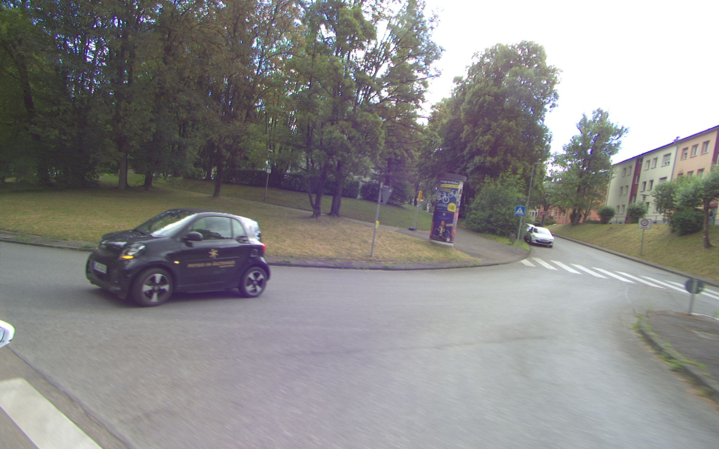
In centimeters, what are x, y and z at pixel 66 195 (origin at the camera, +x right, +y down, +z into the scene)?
(-1716, -221, 2154)

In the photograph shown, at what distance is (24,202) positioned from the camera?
55.9 feet

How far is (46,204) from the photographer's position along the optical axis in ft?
55.9

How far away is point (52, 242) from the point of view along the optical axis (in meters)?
10.9

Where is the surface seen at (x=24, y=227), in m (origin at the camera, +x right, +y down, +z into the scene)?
(-11.13, -0.23, 12.23)

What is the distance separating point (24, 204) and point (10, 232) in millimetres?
6460

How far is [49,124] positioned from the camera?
64.4 feet

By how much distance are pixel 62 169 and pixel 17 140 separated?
8.31ft

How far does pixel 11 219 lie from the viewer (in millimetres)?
13002

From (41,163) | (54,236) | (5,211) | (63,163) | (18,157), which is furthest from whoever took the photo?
(41,163)

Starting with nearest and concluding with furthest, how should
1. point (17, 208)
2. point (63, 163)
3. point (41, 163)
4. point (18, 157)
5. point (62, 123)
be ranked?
1. point (17, 208)
2. point (62, 123)
3. point (18, 157)
4. point (63, 163)
5. point (41, 163)

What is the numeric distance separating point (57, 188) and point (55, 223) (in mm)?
16124

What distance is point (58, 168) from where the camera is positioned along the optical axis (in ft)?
74.5

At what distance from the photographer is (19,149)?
21.5 m

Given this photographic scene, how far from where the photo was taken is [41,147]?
73.7ft

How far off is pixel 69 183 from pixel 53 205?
8177 millimetres

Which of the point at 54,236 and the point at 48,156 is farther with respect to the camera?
the point at 48,156

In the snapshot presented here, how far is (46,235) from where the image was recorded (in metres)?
11.4

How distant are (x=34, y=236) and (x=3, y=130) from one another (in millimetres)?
14227

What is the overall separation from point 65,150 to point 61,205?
8.74 metres

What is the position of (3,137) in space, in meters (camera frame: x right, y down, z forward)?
(-19.59, -5.12, 20.21)

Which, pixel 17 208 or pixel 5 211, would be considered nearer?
pixel 5 211

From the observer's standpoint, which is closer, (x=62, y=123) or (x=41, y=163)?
(x=62, y=123)
